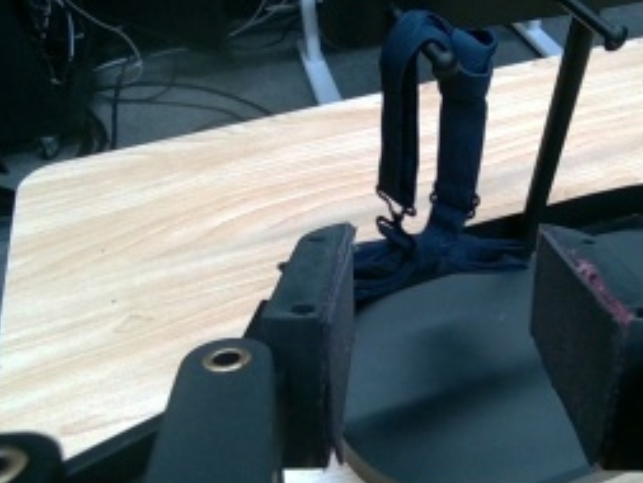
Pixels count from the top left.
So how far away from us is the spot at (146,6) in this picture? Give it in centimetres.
159.7 centimetres.
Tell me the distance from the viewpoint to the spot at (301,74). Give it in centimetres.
167.0 centimetres.
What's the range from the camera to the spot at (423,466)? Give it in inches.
10.5 inches.
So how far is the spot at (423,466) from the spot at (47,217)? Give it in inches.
12.2 inches.
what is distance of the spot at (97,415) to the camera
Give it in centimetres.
30.7 centimetres.
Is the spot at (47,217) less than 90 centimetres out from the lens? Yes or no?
Yes.
